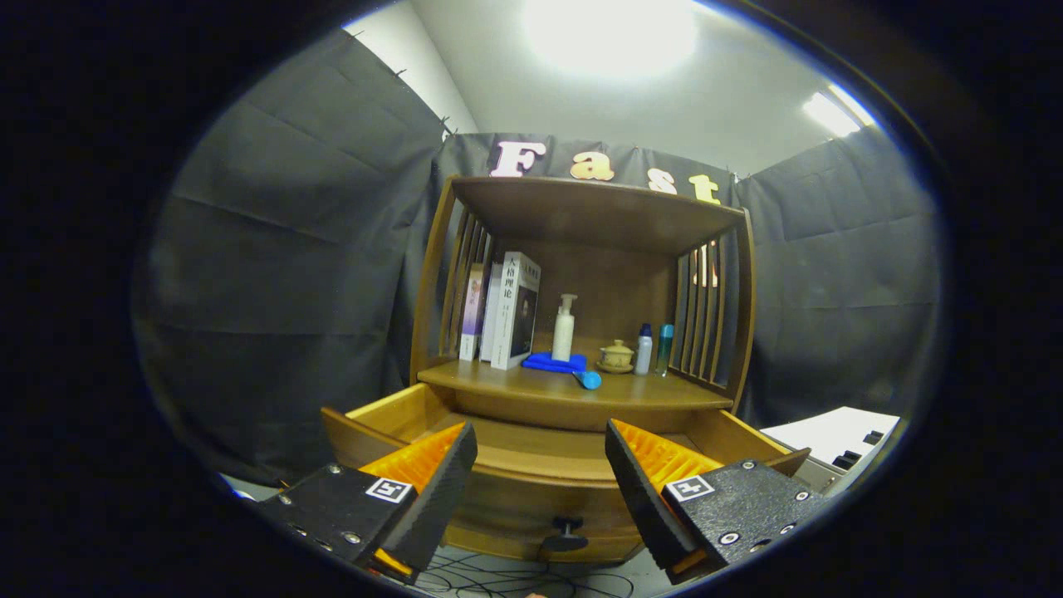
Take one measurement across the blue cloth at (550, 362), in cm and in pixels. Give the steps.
Physical span: about 13.0 cm
Edges: (525, 360), (585, 365)
Span in the image = sqrt((585 - 525)^2 + (365 - 360)^2) = 60 px
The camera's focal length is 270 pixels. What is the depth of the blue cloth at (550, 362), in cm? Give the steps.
Depth = focal length * physical span / span in the image = 270 * 13.0 / 60 = 58.5 cm
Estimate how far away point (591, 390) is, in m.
0.428
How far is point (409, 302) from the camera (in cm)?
95.6
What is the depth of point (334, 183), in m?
0.636
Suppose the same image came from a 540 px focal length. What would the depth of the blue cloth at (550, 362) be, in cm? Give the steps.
Depth = focal length * physical span / span in the image = 540 * 13.0 / 60 = 117.0 cm
